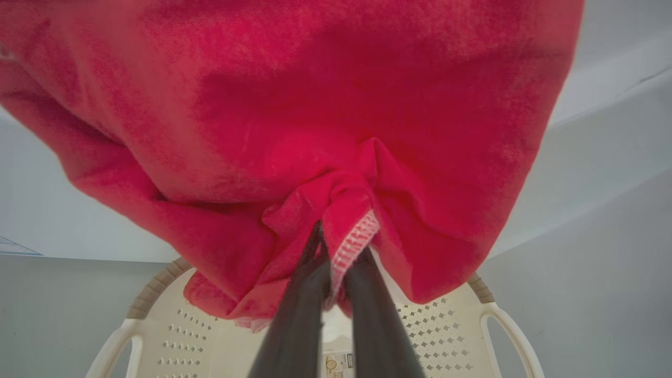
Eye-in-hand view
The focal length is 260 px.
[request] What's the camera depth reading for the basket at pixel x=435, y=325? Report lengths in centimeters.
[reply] 22.9 centimeters
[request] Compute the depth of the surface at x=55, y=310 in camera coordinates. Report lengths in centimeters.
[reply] 27.5 centimeters
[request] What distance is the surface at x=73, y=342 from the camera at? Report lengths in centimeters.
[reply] 26.4 centimeters
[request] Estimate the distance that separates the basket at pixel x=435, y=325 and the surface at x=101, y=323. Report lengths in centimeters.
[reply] 36.2 centimeters
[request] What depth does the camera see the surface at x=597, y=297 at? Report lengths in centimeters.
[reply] 44.1 centimeters
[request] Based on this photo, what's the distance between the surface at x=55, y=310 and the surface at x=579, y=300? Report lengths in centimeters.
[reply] 77.7 centimeters
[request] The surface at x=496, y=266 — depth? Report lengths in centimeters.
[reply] 43.2 centimeters
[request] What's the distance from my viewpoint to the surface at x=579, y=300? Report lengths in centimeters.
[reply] 43.1 centimeters
